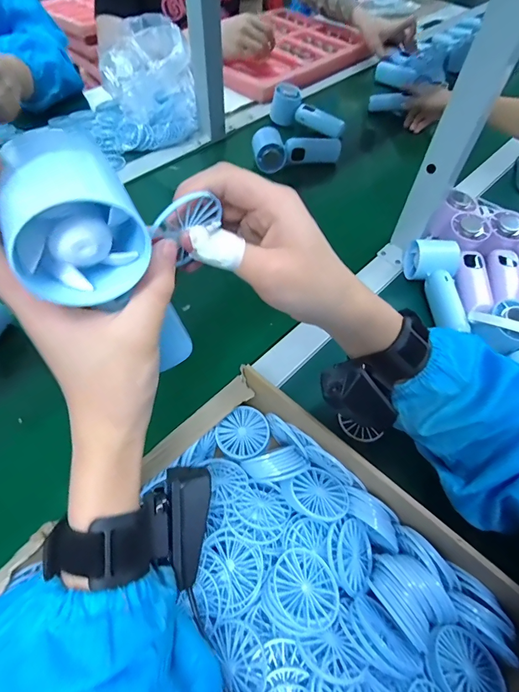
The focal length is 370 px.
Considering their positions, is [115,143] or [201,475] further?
[115,143]

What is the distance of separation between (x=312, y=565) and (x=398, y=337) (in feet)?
0.59

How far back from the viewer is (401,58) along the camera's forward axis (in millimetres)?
814

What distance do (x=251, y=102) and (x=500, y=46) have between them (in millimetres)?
575

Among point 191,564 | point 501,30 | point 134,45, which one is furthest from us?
point 134,45

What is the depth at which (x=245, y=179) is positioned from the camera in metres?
0.20

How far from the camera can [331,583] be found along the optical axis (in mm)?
269

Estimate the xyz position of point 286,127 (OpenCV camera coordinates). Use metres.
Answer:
(0.058, -0.459, 0.770)

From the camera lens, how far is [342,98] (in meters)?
0.91

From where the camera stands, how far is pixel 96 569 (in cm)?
18.7

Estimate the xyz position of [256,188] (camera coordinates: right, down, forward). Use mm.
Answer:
(-2, -86, 200)

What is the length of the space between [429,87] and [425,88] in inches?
0.46

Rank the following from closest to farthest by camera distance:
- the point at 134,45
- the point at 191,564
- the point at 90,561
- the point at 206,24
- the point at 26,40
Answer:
the point at 90,561 → the point at 191,564 → the point at 206,24 → the point at 26,40 → the point at 134,45

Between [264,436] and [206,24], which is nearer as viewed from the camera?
[264,436]

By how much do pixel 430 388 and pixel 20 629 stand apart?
0.921 feet

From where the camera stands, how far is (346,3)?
0.87 meters

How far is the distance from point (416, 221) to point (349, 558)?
0.43 meters

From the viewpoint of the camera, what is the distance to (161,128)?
664mm

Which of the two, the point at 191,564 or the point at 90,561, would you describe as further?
the point at 191,564

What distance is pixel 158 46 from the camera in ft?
2.29

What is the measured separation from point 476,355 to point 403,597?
193 millimetres

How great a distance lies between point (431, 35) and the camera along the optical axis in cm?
100.0

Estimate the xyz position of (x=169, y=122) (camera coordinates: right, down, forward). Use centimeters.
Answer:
(-16.3, -40.5, 66.4)
